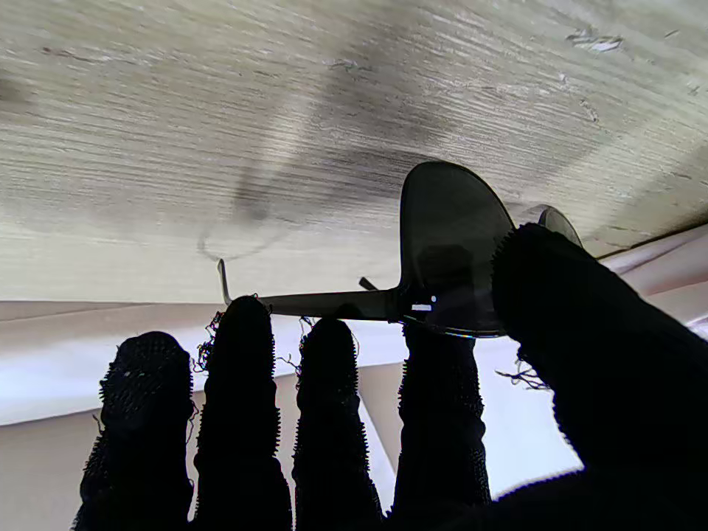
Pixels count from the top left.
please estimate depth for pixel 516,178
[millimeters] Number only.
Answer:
145
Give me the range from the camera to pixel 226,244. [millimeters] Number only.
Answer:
194
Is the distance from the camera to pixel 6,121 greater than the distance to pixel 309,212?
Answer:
nope
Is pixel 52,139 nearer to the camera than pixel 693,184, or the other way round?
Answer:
pixel 52,139
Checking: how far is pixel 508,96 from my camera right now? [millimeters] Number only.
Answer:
100
